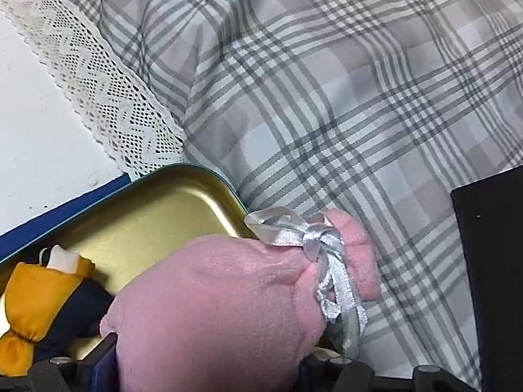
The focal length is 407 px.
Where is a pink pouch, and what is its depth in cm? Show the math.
Pixel: (228, 311)
Opposite edges: (117, 344), (314, 344)
Size in pixels = 314 − 117 = 197 px
Physical size ≈ 5.8 cm
Distance from the camera = focal length × physical size ÷ size in pixels = 407 × 5.8 ÷ 197 = 12.0 cm
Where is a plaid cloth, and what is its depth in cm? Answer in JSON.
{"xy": [363, 55], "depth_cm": 25.5}
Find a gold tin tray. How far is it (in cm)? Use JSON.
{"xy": [145, 202], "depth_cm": 28.2}
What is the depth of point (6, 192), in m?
0.292
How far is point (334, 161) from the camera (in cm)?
24.6
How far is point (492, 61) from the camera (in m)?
0.280
